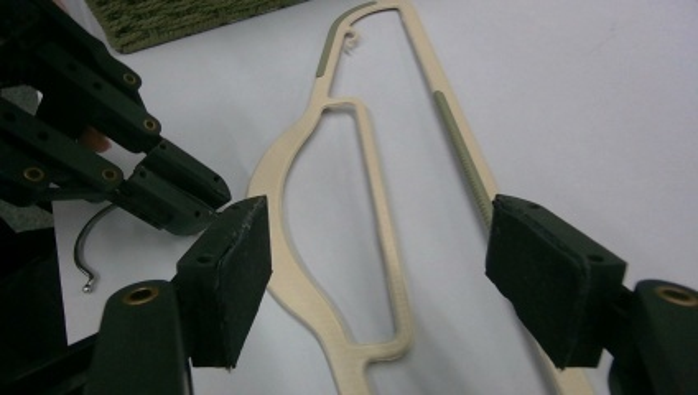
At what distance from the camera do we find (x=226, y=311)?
0.226ft

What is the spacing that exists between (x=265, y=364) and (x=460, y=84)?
20.7cm

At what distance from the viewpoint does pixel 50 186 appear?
0.407 ft

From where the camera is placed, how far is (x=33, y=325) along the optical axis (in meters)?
0.249

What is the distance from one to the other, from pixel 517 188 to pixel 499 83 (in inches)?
3.62

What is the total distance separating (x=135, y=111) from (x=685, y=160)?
284mm

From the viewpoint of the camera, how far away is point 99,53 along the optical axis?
0.149 meters

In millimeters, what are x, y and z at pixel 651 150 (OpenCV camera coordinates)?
(174, -27, 203)

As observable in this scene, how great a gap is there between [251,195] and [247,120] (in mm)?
61

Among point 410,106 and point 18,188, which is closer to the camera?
point 18,188

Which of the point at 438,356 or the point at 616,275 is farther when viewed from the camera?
the point at 438,356

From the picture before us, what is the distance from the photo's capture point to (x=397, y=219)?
17.8 centimetres

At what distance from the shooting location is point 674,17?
29.0 cm

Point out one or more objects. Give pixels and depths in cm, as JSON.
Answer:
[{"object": "thin metal hook", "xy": [76, 254], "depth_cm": 16.9}]

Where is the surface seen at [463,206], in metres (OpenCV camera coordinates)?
(0.059, 0.005, 0.183)

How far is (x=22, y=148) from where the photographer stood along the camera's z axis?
4.72 inches

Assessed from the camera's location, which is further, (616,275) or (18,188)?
(18,188)

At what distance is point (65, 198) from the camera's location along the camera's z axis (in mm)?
129
